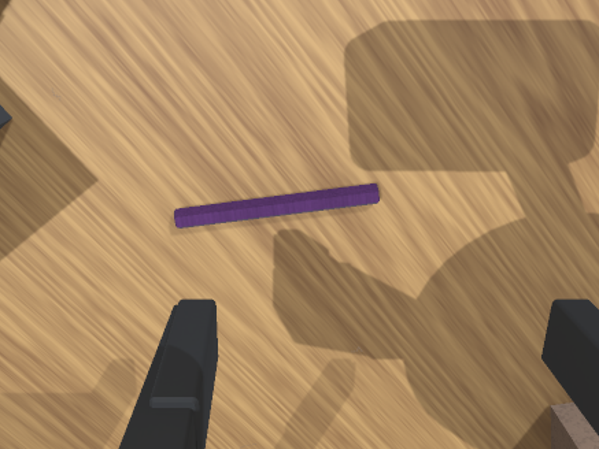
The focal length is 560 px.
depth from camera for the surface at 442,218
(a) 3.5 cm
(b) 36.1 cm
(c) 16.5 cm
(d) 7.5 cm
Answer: c
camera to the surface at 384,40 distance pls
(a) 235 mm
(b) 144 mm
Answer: b
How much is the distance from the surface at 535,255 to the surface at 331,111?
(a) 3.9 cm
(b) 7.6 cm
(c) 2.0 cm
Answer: b
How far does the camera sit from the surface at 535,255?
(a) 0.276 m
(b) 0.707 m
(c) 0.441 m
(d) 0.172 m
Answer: d
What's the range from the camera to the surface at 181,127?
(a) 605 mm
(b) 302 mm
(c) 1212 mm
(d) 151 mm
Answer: d
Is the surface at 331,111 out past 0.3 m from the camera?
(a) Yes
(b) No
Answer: b
